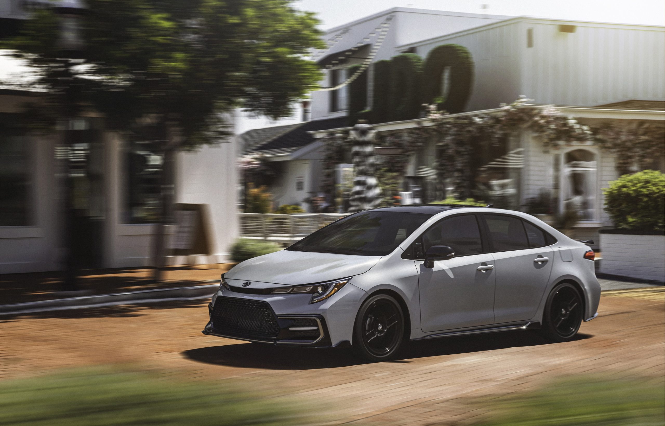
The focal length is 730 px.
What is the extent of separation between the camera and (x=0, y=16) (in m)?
13.1

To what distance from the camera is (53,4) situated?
33.7 ft

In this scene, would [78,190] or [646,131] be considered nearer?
[78,190]

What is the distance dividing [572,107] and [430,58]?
528 cm

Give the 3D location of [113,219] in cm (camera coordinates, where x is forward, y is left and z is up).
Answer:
(1381, 415, -12)

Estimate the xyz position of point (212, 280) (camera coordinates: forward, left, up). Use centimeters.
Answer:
(1230, 202, -113)

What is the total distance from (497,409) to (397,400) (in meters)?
2.29

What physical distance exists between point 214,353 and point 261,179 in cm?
2211

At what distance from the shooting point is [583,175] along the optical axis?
19844 millimetres

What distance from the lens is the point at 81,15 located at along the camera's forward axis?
10.1 meters

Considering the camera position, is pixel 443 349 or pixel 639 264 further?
pixel 639 264

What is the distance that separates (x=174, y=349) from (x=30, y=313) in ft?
10.1

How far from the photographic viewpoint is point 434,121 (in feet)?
69.6

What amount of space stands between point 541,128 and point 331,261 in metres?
13.5

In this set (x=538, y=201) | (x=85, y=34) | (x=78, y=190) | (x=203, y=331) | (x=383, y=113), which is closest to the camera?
(x=203, y=331)

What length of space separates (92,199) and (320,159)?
13.5 m

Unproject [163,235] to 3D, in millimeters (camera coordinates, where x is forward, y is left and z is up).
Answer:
(11836, 2738, -366)

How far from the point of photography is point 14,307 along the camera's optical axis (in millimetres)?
9578

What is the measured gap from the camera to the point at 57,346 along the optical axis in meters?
7.48

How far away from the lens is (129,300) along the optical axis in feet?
34.8

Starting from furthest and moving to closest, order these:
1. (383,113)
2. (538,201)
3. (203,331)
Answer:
(383,113) > (538,201) > (203,331)

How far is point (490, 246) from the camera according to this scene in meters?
7.79

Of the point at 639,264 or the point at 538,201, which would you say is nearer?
the point at 639,264
